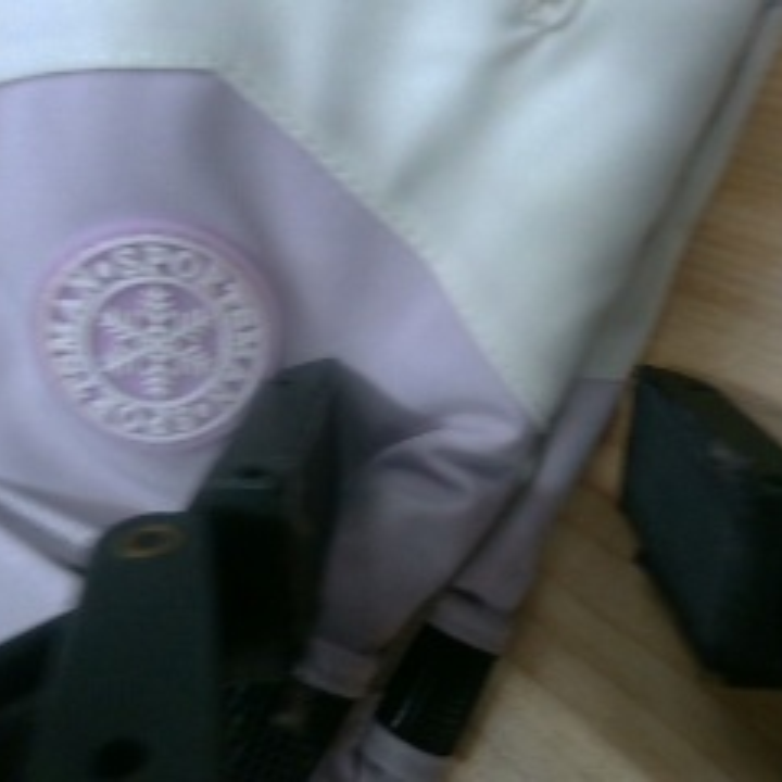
Tell me how wide the round snowflake badge at (158, 340) is.
a: 14 mm b: 30 mm
b

